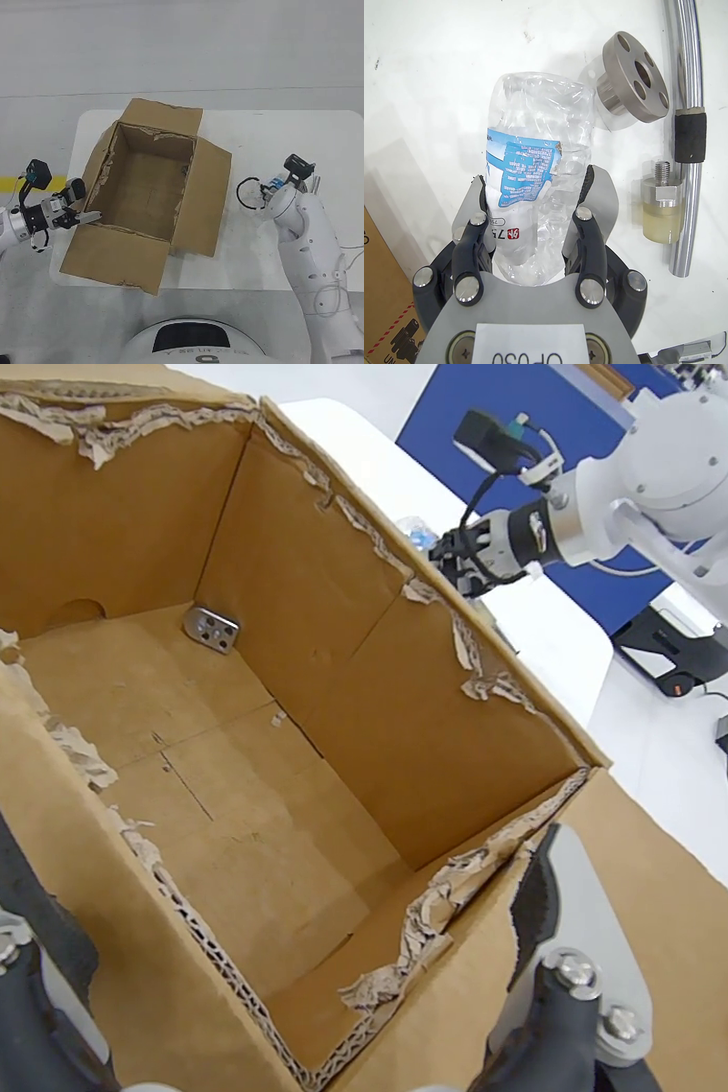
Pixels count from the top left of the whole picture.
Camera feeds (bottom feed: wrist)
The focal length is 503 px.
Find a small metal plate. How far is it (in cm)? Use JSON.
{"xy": [212, 630], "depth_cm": 40.6}
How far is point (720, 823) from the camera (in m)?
2.012
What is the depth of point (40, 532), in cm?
29.2
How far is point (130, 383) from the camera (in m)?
0.266
